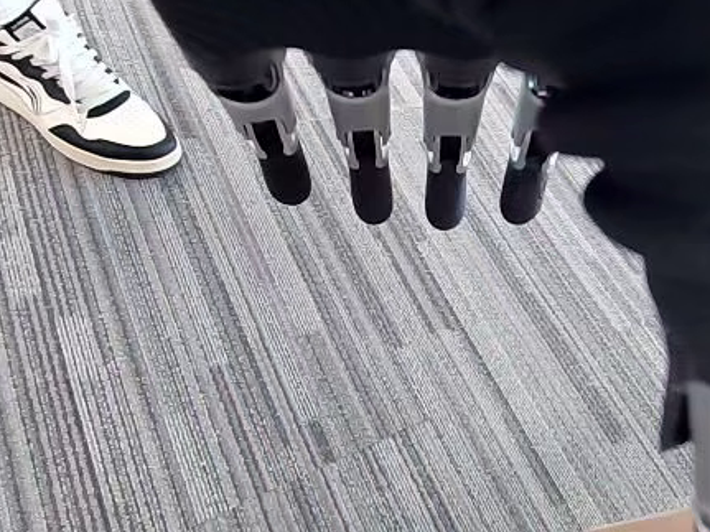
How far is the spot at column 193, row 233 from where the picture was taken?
The camera is 626 mm from the spot at column 193, row 233.
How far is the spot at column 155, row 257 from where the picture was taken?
The camera is 598 mm from the spot at column 155, row 257.
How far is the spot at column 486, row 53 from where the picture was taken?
The camera is 72 mm from the spot at column 486, row 53.
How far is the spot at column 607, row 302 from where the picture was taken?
The camera is 682 mm from the spot at column 607, row 302.
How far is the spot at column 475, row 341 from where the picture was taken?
The camera is 608 mm from the spot at column 475, row 341.
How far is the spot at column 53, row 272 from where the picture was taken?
The camera is 568 mm from the spot at column 53, row 272.
